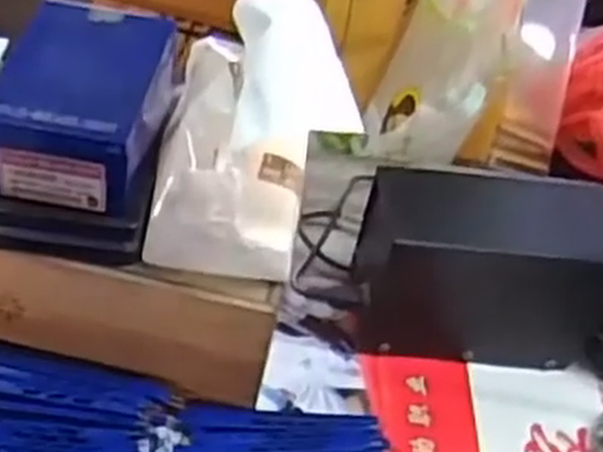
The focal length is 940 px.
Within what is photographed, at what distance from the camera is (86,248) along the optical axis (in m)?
0.56

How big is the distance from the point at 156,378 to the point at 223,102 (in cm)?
17.9

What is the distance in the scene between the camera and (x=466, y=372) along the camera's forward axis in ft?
2.25

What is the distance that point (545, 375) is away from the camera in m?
0.70

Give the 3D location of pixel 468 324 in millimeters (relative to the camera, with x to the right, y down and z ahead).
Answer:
(113, 70, 679)

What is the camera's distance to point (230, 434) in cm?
59.0

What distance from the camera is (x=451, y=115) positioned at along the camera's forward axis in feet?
2.68

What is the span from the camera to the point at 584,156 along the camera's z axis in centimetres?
90.9

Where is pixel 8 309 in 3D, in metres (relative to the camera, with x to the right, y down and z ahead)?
(-0.190, 0.054, 0.591)

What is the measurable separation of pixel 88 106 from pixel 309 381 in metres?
0.25

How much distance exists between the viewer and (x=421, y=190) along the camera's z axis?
2.234ft

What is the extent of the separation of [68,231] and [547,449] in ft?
1.12

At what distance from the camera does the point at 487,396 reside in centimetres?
67.1

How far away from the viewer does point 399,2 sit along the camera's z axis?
3.139 ft

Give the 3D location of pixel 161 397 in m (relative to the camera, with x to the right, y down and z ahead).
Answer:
(-0.090, 0.110, 0.589)

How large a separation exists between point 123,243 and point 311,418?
0.17 meters
